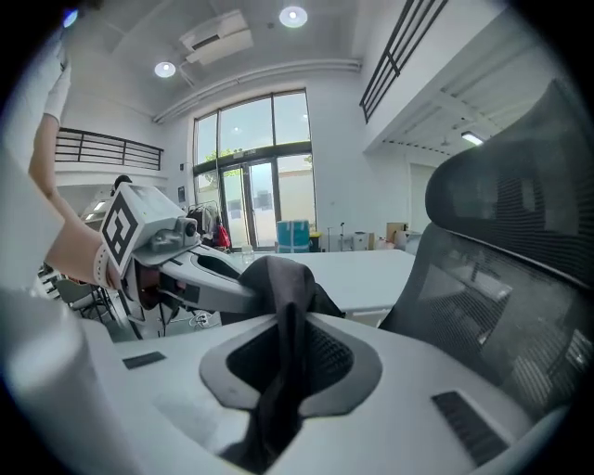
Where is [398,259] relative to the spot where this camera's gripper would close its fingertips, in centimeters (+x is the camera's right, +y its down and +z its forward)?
(59.4, 4.1, 60.1)

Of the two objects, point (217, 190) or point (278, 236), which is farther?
point (217, 190)

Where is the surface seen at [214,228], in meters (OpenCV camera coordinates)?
(-2.193, -0.386, 3.438)

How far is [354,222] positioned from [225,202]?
10.888 feet

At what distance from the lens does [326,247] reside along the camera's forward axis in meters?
3.10

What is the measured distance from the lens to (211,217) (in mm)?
3319

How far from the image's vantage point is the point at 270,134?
2936 mm

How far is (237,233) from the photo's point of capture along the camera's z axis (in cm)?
366.1

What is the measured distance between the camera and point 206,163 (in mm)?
3202

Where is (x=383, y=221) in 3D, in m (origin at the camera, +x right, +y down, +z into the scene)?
(2.004, -0.505, 2.932)

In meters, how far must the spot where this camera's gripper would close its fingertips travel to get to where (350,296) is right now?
0.40

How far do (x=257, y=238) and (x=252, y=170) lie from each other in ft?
5.84

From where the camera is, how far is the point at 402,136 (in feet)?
6.86

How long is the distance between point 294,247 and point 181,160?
414.1 centimetres

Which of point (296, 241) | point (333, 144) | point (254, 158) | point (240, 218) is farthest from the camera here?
point (240, 218)

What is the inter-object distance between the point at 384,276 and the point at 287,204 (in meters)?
3.08

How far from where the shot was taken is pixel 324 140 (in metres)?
2.70

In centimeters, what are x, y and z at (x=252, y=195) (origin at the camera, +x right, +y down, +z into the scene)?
(-112.0, -121.6, 338.4)

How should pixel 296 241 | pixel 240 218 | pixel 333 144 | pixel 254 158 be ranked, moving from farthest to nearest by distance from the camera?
pixel 240 218, pixel 254 158, pixel 333 144, pixel 296 241

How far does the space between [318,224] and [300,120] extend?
2.65m

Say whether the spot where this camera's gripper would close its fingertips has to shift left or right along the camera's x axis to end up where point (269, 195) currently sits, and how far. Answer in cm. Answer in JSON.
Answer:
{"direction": "left", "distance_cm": 67.1}

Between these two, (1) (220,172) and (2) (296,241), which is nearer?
(2) (296,241)

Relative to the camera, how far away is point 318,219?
10.329 ft

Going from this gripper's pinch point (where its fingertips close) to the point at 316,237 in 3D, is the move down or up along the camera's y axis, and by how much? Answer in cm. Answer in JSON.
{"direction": "up", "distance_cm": 17.7}

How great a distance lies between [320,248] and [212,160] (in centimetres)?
367.9

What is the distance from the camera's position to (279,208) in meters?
3.39

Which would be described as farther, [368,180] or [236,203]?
[236,203]
